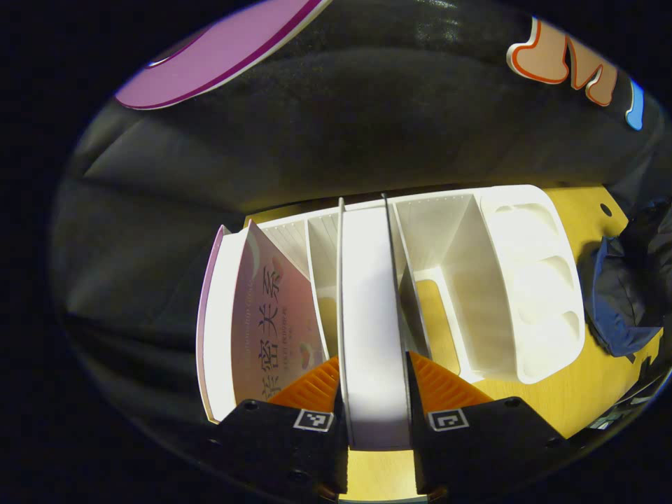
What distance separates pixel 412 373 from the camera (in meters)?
0.100

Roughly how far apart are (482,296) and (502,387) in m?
0.208

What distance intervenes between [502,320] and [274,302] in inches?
8.27

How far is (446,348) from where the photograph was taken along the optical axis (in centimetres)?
29.0

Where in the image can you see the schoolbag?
[638,287]

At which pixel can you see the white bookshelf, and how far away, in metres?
(526,280), 0.169 metres

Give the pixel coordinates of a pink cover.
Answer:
(274, 323)

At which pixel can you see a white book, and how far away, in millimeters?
(368, 316), 115 millimeters

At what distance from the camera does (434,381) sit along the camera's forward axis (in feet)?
0.290

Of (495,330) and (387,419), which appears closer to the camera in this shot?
(387,419)

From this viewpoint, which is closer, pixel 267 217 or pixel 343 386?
pixel 343 386

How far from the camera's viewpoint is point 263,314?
0.148m

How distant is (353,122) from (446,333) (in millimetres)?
359

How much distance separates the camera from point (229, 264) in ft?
0.433

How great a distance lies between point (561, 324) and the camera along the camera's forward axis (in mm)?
135

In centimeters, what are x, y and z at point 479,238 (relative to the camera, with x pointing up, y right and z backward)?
(1.7, 14.7, -19.8)

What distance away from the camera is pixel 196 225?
352 mm

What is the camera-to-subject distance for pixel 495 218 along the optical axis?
0.602ft

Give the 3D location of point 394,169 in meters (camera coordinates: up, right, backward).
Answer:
(0.134, 0.078, -0.289)

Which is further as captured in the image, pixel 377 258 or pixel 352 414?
pixel 377 258

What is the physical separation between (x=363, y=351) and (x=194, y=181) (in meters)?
0.319
